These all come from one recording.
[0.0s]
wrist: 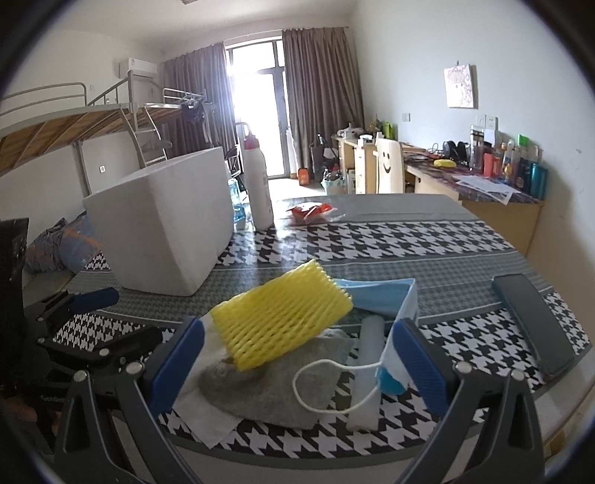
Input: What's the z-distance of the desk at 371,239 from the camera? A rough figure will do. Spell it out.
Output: Thirty-five centimetres.
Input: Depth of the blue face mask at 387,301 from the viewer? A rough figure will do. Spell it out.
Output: Nineteen centimetres.
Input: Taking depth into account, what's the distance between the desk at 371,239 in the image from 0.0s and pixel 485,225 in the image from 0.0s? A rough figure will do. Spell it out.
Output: Twenty-eight centimetres.
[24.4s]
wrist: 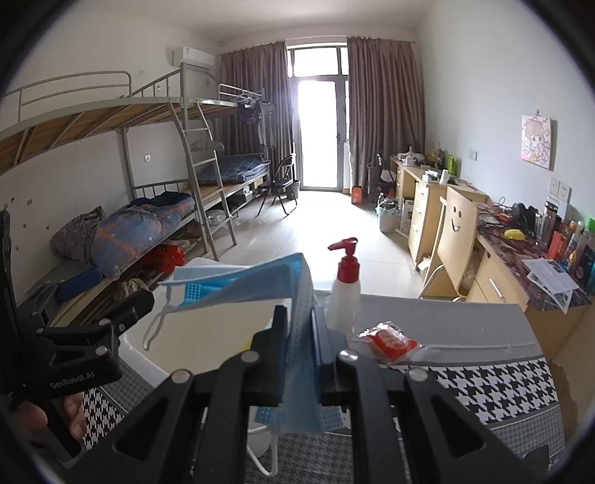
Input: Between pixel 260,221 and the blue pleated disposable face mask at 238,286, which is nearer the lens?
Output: The blue pleated disposable face mask at 238,286.
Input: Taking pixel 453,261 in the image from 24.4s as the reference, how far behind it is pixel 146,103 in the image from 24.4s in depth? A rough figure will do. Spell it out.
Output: Sixteen centimetres.
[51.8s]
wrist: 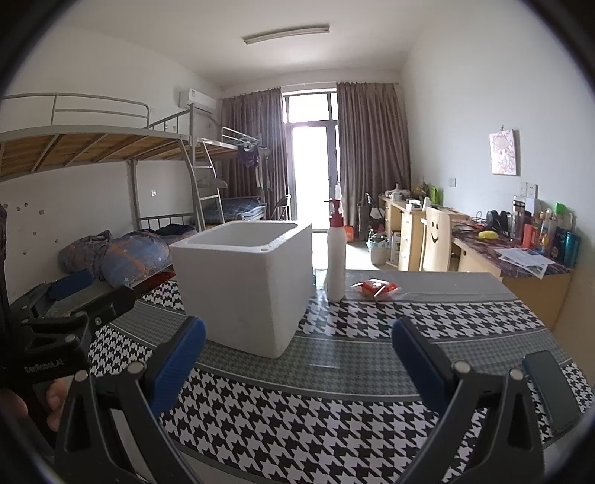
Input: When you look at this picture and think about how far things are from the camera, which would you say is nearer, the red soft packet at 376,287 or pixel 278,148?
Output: The red soft packet at 376,287.
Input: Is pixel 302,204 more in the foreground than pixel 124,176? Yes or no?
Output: No.
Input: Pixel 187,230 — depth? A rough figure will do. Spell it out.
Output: One hundred ninety-three centimetres.
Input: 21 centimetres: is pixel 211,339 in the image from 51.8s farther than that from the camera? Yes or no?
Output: Yes.
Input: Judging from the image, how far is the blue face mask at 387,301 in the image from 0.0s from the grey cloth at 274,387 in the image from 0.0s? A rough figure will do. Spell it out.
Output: Twelve centimetres.
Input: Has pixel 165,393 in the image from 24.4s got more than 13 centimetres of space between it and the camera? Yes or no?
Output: No.
